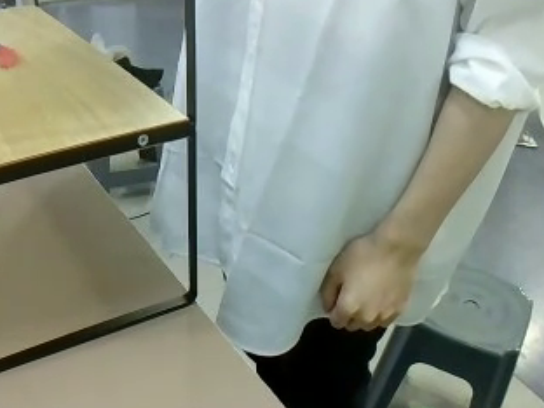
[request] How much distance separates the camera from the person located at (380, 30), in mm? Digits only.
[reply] 533
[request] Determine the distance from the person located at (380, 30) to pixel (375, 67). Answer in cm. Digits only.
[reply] 3
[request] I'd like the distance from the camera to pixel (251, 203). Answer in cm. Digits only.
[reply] 65
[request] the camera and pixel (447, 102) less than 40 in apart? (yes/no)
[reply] yes
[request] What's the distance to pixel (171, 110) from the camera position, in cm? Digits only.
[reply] 45
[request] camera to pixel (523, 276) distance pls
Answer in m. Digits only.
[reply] 2.06
